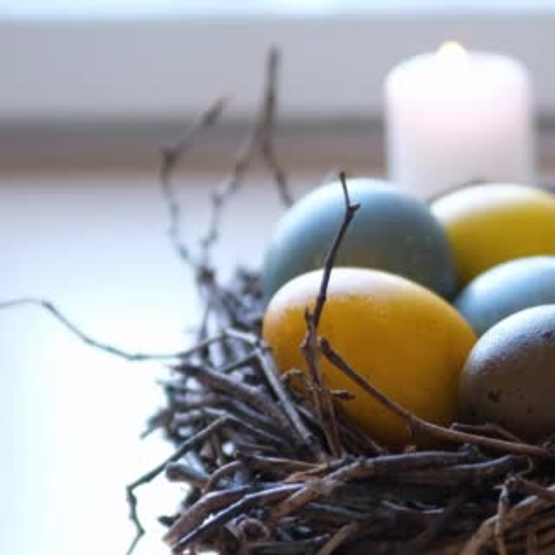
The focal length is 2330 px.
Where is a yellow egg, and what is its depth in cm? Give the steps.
Location: (377, 344)
Edges: (276, 293), (457, 385)
Apparent size = √((457 − 276)² + (385 − 293)²) = 203 px
Physical size ≈ 5.3 cm
Depth = focal length × physical size / apparent size = 2330 × 5.3 / 203 = 60.8 cm
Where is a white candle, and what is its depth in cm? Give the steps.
Location: (458, 120)
Edges: (387, 122), (533, 117)
Apparent size = √((533 − 387)² + (122 − 117)²) = 146 px
Physical size ≈ 5.1 cm
Depth = focal length × physical size / apparent size = 2330 × 5.1 / 146 = 81.4 cm
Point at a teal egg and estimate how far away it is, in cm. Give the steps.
Location: (365, 240)
Edges: (274, 235), (448, 241)
Apparent size = √((448 − 274)² + (241 − 235)²) = 174 px
Physical size ≈ 5.0 cm
Depth = focal length × physical size / apparent size = 2330 × 5.0 / 174 = 67.0 cm
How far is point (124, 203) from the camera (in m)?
1.00
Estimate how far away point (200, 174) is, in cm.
103.5
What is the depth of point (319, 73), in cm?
104.7
